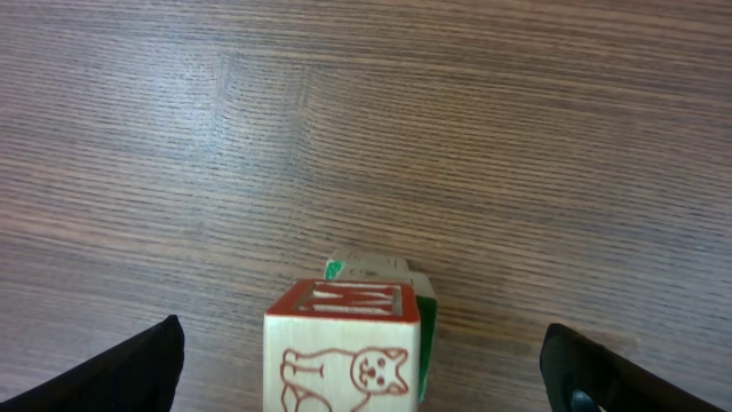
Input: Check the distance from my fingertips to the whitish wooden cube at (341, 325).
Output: 0.9 inches
